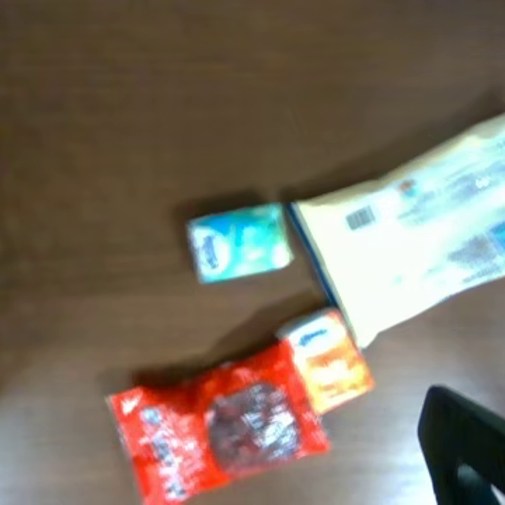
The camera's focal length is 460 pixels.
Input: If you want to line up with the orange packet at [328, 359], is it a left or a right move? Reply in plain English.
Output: Measured against the claw, the orange packet at [328, 359] lies right.
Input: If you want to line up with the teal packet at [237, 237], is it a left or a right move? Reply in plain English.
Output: Measured against the claw, the teal packet at [237, 237] lies right.
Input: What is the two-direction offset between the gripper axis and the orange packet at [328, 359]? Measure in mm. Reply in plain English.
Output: To line the gripper up with the orange packet at [328, 359] in its own frame, it should move 106 mm right and 172 mm down.
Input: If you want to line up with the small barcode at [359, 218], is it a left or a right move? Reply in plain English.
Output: Measured against the claw, the small barcode at [359, 218] lies right.
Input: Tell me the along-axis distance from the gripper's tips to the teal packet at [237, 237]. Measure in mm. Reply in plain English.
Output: The axial distance from the jaws to the teal packet at [237, 237] is 253 mm.
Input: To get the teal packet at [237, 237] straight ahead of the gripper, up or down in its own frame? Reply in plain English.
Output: For pointing at the teal packet at [237, 237], the required vertical shift in the gripper frame is down.
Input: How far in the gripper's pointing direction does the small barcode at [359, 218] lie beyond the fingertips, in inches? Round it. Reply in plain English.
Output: In the gripper's forward direction, the gap from the tips to the small barcode at [359, 218] measures 11 in.
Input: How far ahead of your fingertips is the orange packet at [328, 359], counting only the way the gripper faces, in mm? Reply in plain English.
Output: Counting only the direction the gripper points, the orange packet at [328, 359] is ahead of the jaw tips by 228 mm.
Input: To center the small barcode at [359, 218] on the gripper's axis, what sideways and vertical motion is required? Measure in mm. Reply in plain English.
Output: To center the small barcode at [359, 218] on the tool axis, the gripper moves 129 mm right and 64 mm down.
